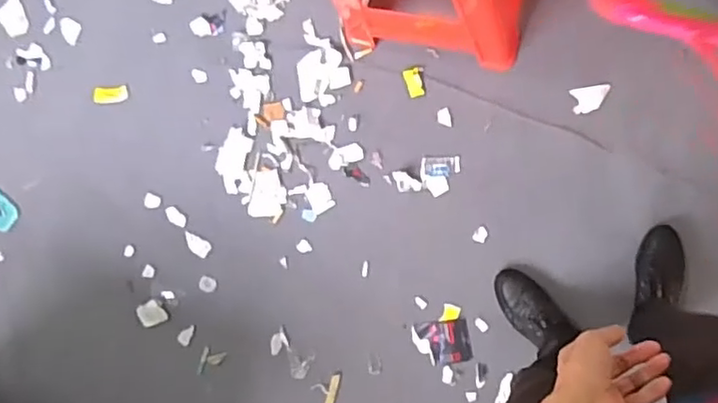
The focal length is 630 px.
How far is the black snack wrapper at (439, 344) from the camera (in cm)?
143.1
